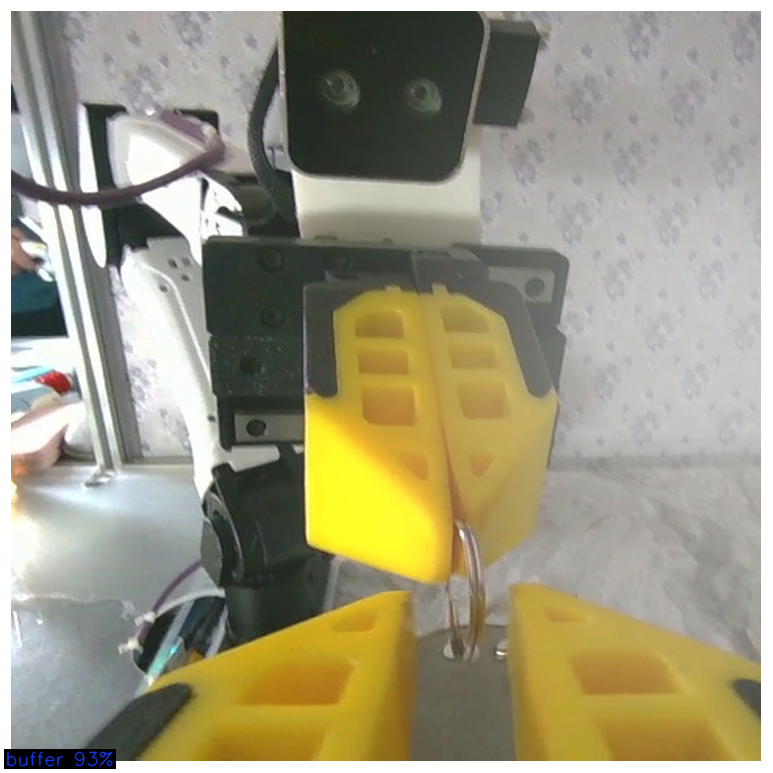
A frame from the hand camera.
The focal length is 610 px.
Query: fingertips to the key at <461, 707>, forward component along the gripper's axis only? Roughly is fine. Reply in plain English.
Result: Still 212 mm.
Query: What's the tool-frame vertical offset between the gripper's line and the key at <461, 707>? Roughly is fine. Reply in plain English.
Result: Around 302 mm down, I think.
